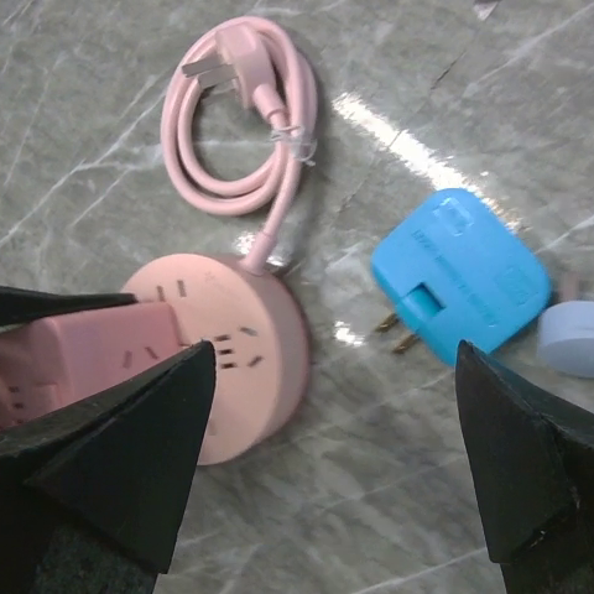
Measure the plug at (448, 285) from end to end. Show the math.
Actual span ≈ 6.4 cm
Edges: (395, 229), (502, 343)
Span in pixels = √((502 - 395)² + (343 - 229)²) = 156 px
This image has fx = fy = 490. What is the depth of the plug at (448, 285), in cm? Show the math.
Distance from the camera = focal length · actual span / span in pixels = 490 · 6.4 / 156 = 20.1 cm
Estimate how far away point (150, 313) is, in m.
0.215
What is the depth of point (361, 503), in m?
0.228
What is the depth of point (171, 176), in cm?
26.1
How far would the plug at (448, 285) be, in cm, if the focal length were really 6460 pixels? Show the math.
Distance from the camera = focal length · actual span / span in pixels = 6460 · 6.4 / 156 = 265.0 cm
